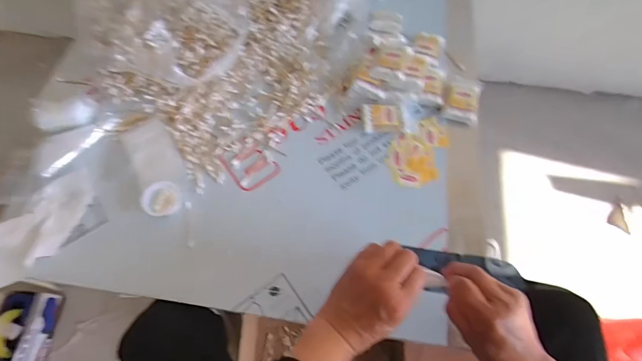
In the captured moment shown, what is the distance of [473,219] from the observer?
527mm

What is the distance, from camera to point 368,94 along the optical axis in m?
0.58

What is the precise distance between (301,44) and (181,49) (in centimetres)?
21.5

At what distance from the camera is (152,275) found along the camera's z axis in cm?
48.9

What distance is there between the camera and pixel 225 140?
0.57 meters

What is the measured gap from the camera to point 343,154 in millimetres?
570

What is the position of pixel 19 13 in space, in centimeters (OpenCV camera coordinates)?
(-116.5, -64.8, 133.4)

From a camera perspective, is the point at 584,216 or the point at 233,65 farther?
the point at 584,216

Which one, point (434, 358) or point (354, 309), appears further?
point (434, 358)

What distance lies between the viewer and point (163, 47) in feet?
1.98

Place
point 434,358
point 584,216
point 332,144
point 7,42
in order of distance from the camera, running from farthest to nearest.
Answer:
1. point 7,42
2. point 584,216
3. point 434,358
4. point 332,144

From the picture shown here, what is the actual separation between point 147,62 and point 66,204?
0.874ft

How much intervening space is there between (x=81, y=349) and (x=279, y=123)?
2.525 ft

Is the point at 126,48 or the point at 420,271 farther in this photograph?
the point at 126,48

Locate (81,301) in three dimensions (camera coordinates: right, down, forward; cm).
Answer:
(-60.7, 30.9, 87.6)

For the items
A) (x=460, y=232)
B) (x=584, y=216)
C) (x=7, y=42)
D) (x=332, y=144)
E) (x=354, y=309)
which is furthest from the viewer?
(x=7, y=42)

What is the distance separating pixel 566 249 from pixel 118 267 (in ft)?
4.74

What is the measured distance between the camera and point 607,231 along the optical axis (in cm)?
105.7

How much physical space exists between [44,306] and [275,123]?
75.8 centimetres

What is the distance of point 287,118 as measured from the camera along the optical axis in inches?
23.51

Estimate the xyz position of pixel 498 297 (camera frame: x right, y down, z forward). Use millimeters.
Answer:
(172, 114, 335)

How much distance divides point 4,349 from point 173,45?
0.75 metres

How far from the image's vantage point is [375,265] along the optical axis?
34.8cm
